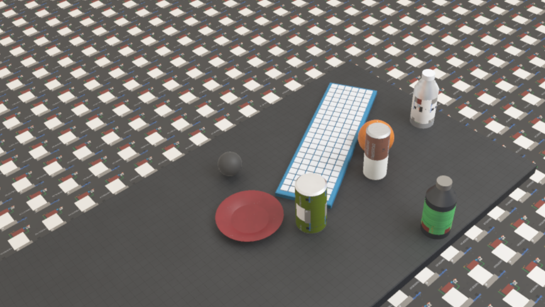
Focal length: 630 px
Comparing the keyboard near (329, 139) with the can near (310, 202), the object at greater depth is the keyboard.
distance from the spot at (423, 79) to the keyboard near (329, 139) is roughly 0.3m
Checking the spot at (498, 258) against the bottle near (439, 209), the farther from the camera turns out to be the spot at (498, 258).
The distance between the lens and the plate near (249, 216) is 1.4m.
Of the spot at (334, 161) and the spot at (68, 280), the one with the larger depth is the spot at (334, 161).
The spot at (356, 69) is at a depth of 1.8m.
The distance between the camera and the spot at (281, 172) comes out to 1.5m.
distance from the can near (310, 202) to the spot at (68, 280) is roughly 0.5m
